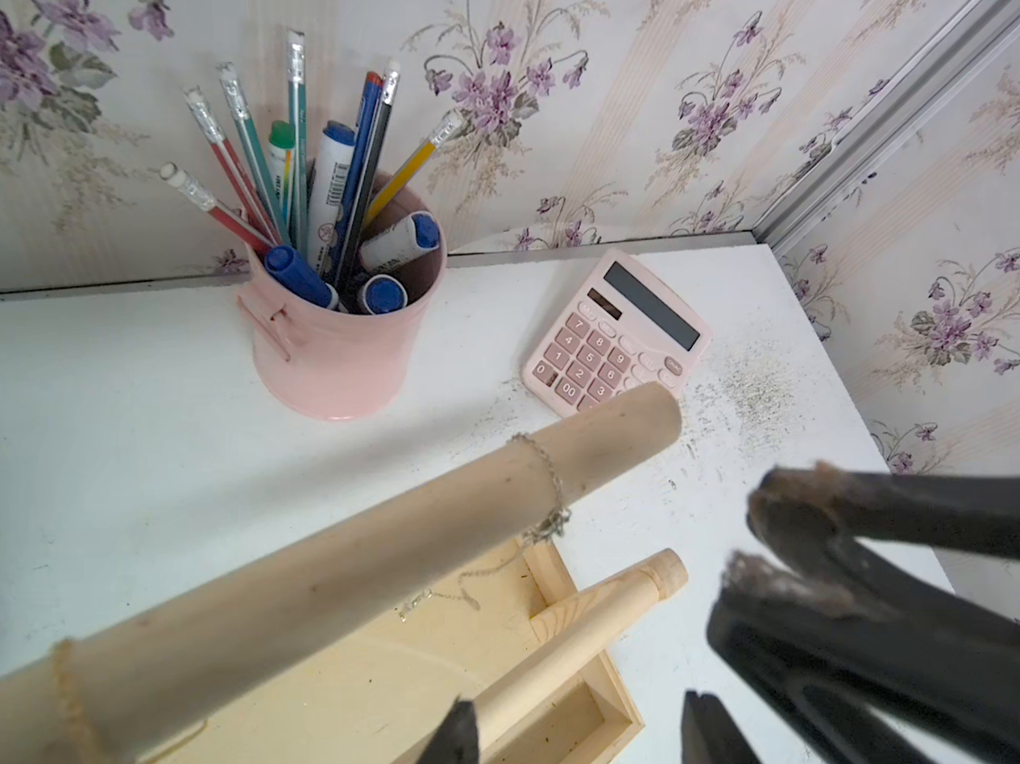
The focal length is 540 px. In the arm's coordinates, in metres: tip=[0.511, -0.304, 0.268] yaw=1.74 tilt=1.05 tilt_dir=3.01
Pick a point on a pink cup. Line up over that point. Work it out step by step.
Pink cup: at (328, 357)
Spot straight below the gripper: (373, 734)
Error right in the picture ≈ -0.063 m
Error up in the picture ≈ 0.159 m
Picture right, in the arm's axes = (cos(yaw), sin(yaw)) = (cos(1.74), sin(1.74)) = (-0.168, 0.986)
Picture up, in the arm's axes = (-sin(yaw), cos(yaw)) = (-0.986, -0.168)
Move = error right × picture right + error up × picture up = -0.063 × (-0.168, 0.986) + 0.159 × (-0.986, -0.168) = (-0.146, -0.089) m
New position = tip + move = (0.511, -0.304) + (-0.146, -0.089) = (0.365, -0.393) m
Distance to move = √((-0.146)² + (-0.089)²) = 0.171 m
Lined up before moving (within 0.02 m)? 0.171 ≥ 0.02, so no
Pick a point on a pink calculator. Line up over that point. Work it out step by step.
Pink calculator: at (628, 336)
Spot straight below the gripper: (373, 734)
Error right in the picture ≈ 0.150 m
Error up in the picture ≈ 0.277 m
Picture right, in the arm's axes = (cos(yaw), sin(yaw)) = (cos(1.74), sin(1.74)) = (-0.168, 0.986)
Picture up, in the arm's axes = (-sin(yaw), cos(yaw)) = (-0.986, -0.168)
Move = error right × picture right + error up × picture up = 0.150 × (-0.168, 0.986) + 0.277 × (-0.986, -0.168) = (-0.298, 0.101) m
New position = tip + move = (0.511, -0.304) + (-0.298, 0.101) = (0.213, -0.203) m
Distance to move = √((-0.298)² + 0.101²) = 0.315 m
Lined up before moving (within 0.02 m)? 0.315 ≥ 0.02, so no
